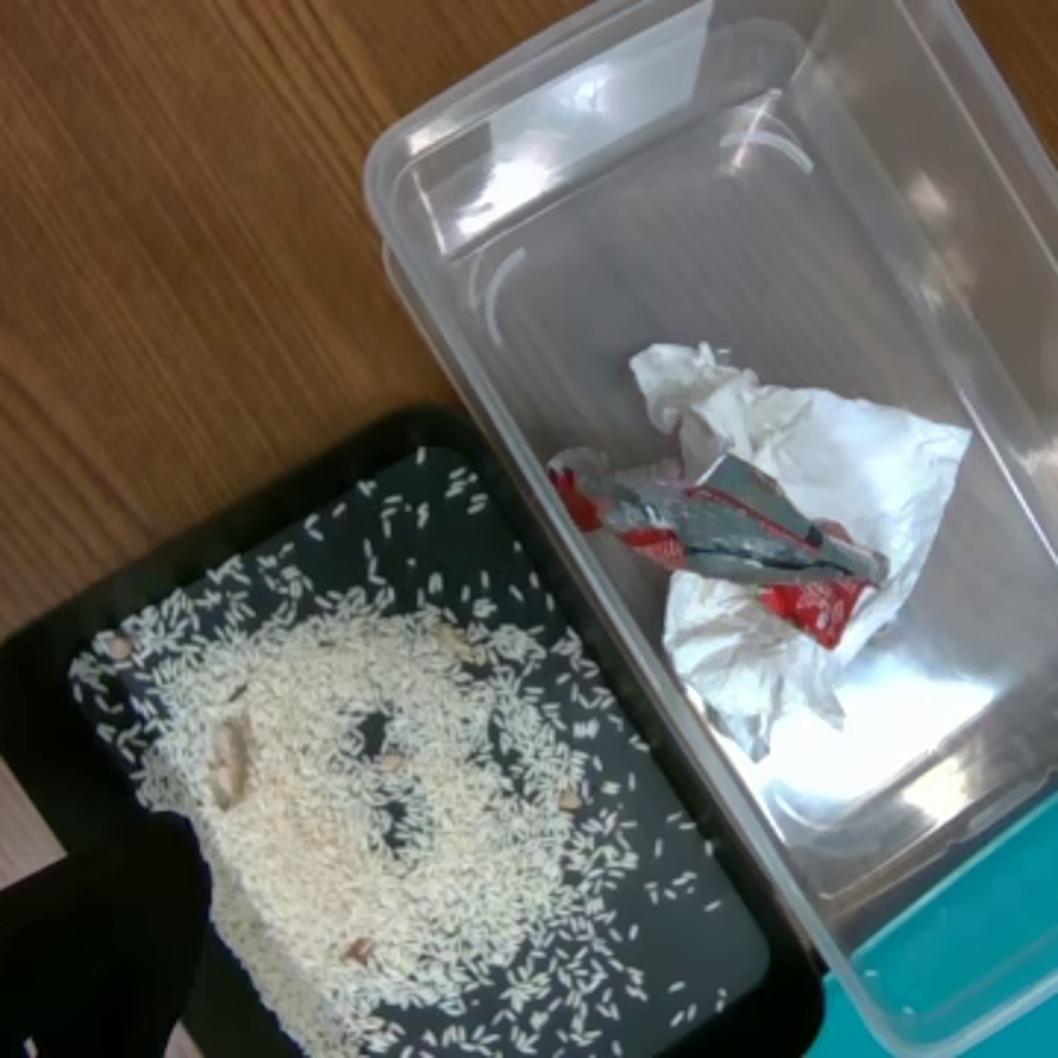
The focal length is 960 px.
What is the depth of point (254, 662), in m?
0.35
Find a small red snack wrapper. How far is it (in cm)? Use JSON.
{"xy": [718, 527], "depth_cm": 28.5}
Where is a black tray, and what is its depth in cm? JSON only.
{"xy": [39, 724], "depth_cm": 33.8}
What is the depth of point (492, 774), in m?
0.36
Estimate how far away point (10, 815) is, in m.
0.34
